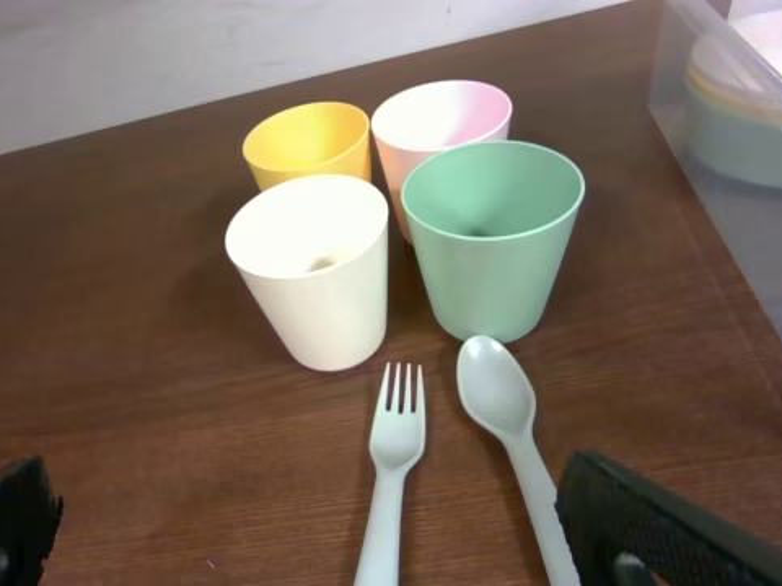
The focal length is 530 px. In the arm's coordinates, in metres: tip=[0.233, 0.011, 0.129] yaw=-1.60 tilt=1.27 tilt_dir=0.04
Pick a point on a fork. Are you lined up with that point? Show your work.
Fork: pixel (399, 420)
Going straight down, the gripper lands: below the picture
Offset right in the picture ≈ 0.014 m
Offset up in the picture ≈ 0.096 m
Picture right, in the arm's axes = (cos(yaw), sin(yaw)) = (cos(-1.60), sin(-1.60)) = (-0.029, -1.000)
Picture up, in the arm's axes = (-sin(yaw), cos(yaw)) = (1.000, -0.029)
Move = offset right × picture right + offset up × picture up = 0.014 × (-0.029, -1.000) + 0.096 × (1.000, -0.029) = (0.096, -0.017) m
Goal = tip + move = (0.233, 0.011) + (0.096, -0.017) = (0.329, -0.006) m
Length of the move = √(0.096² + (-0.017)²) = 0.097 m
Lined up (within 0.02 m)? 0.097 ≥ 0.02, so no
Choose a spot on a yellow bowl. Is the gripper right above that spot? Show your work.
Yellow bowl: pixel (308, 140)
Going straight down, the gripper lands: below the picture
Offset right in the picture ≈ -0.019 m
Offset up in the picture ≈ 0.275 m
Picture right, in the arm's axes = (cos(yaw), sin(yaw)) = (cos(-1.60), sin(-1.60)) = (-0.029, -1.000)
Picture up, in the arm's axes = (-sin(yaw), cos(yaw)) = (1.000, -0.029)
Move = offset right × picture right + offset up × picture up = -0.019 × (-0.029, -1.000) + 0.275 × (1.000, -0.029) = (0.276, 0.011) m
Goal = tip + move = (0.233, 0.011) + (0.276, 0.011) = (0.509, 0.022) m
Length of the move = √(0.276² + 0.011²) = 0.276 m
Lined up (within 0.02 m)? 0.276 ≥ 0.02, so no
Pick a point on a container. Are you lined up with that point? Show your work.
Container: pixel (740, 104)
Going straight down, the gripper lands: below the picture
Offset right in the picture ≈ 0.193 m
Offset up in the picture ≈ 0.194 m
Picture right, in the arm's axes = (cos(yaw), sin(yaw)) = (cos(-1.60), sin(-1.60)) = (-0.029, -1.000)
Picture up, in the arm's axes = (-sin(yaw), cos(yaw)) = (1.000, -0.029)
Move = offset right × picture right + offset up × picture up = 0.193 × (-0.029, -1.000) + 0.194 × (1.000, -0.029) = (0.188, -0.199) m
Goal = tip + move = (0.233, 0.011) + (0.188, -0.199) = (0.421, -0.188) m
Length of the move = √(0.188² + (-0.199)²) = 0.274 m
Lined up (within 0.02 m)? 0.274 ≥ 0.02, so no
